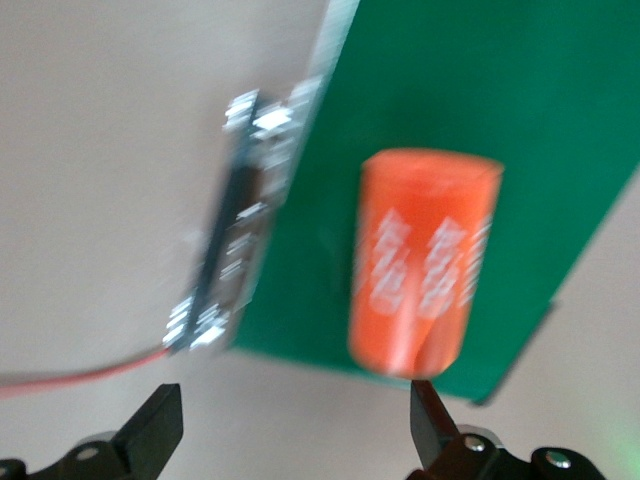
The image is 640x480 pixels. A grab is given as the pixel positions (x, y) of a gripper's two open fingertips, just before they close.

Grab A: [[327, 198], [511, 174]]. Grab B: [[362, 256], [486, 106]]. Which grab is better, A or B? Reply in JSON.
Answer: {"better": "A", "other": "finger_hits_object"}

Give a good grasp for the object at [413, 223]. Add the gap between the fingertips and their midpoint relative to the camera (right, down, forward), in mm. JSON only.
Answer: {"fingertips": [[336, 265], [478, 268]], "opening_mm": 65, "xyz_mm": [38, 10, 171]}

